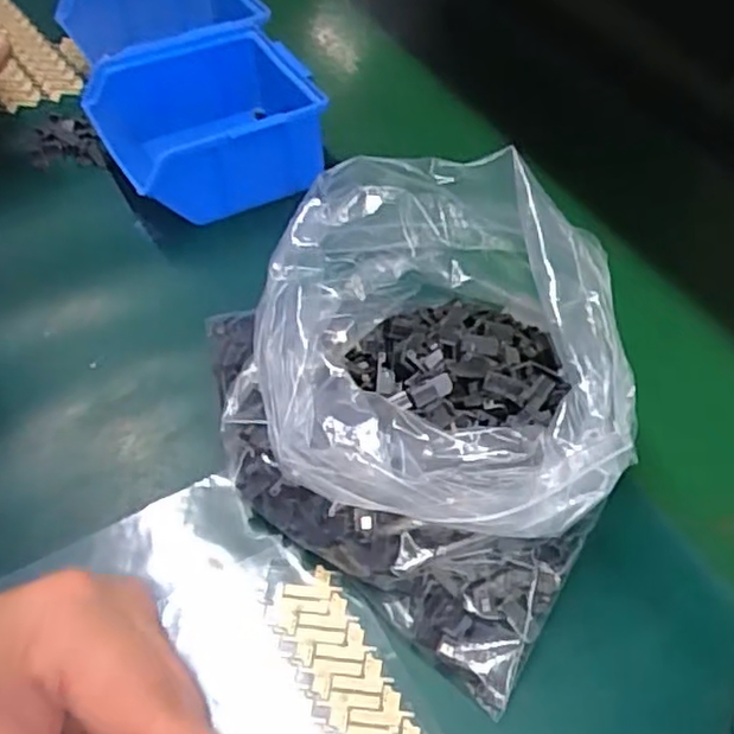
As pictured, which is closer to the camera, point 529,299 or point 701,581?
point 701,581

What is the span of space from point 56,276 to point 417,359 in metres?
0.255

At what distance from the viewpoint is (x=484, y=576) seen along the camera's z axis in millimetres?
335

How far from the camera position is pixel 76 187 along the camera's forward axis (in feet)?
1.891

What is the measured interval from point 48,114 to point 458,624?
0.493 m

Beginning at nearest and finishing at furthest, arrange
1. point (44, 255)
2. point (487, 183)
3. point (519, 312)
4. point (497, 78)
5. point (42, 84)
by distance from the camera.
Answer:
point (487, 183) < point (519, 312) < point (44, 255) < point (42, 84) < point (497, 78)

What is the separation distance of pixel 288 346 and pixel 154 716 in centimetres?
20.4

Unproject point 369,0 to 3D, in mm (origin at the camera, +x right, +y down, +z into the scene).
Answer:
(6, -410, 901)

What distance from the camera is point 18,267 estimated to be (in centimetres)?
52.5

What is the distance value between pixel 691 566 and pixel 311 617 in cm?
18.7

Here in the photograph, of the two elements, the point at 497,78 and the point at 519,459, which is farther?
the point at 497,78

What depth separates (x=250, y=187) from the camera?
1.762 ft

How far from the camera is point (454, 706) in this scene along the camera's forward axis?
330mm

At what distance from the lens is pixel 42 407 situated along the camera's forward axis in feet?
1.483

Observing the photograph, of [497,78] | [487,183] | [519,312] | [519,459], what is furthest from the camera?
[497,78]

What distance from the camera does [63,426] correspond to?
44.4 centimetres

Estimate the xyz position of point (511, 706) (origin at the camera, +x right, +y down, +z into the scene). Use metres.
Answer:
(0.063, 0.148, 0.328)

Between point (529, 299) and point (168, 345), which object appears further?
point (168, 345)

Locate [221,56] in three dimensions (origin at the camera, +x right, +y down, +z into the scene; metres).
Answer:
(-0.103, -0.223, 0.588)

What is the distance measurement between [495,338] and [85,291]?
0.262m

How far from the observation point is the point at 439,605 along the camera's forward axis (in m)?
0.338

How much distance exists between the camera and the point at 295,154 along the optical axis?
1.756ft

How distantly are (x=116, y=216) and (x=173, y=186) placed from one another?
58mm
